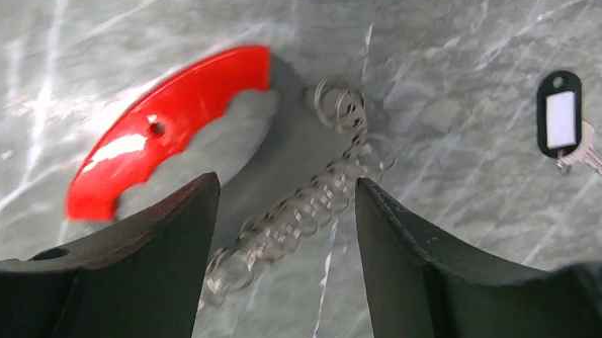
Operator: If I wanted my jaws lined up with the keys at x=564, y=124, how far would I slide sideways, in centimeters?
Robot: 14.4cm right, approximately.
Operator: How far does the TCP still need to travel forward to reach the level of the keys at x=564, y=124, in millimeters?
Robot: Roughly 57mm ahead of the tips.
